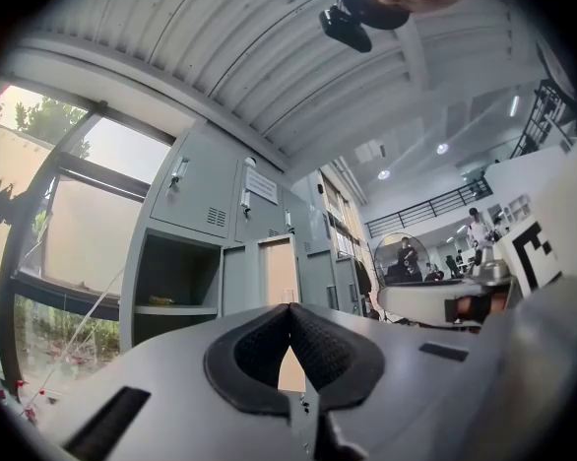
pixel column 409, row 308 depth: 10 cm
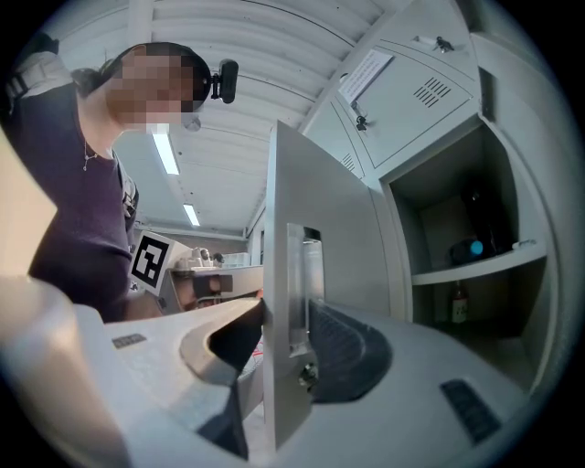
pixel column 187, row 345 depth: 4 cm
